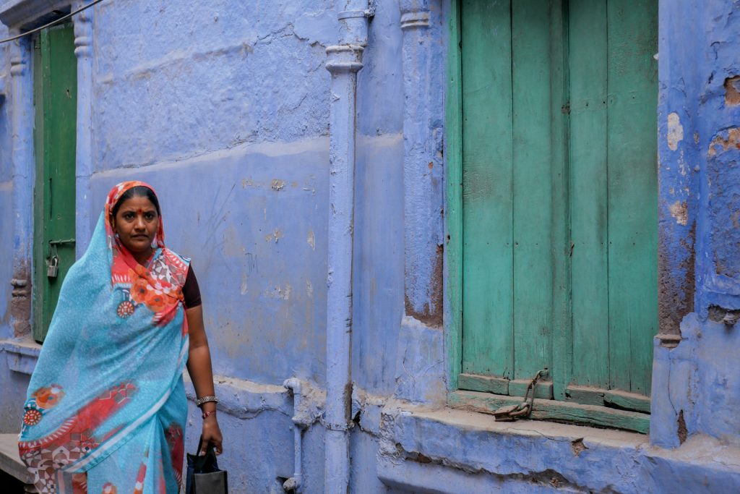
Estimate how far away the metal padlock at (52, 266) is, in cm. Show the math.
Edge pixels: (53, 255), (52, 278)
Physical span ≈ 17.7 cm
Span in the image = √((53 - 52)² + (278 - 255)²) = 23 px
Focal length ≈ 920 px
Distance = focal length · physical span / span in the image = 920 · 17.7 / 23 = 708.0 cm
